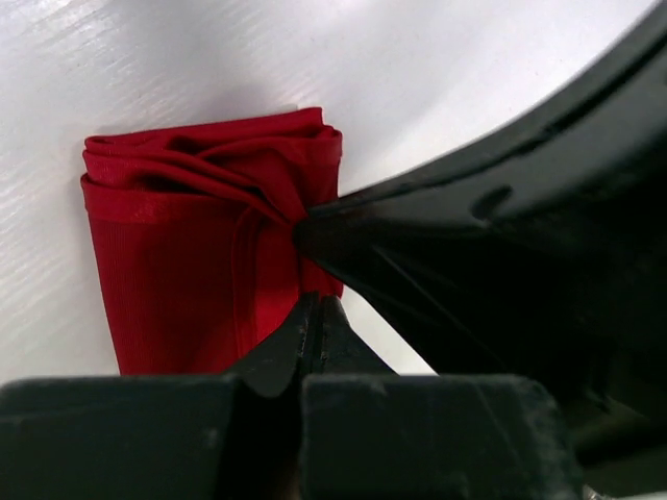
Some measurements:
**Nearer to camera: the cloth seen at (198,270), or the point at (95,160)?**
the point at (95,160)

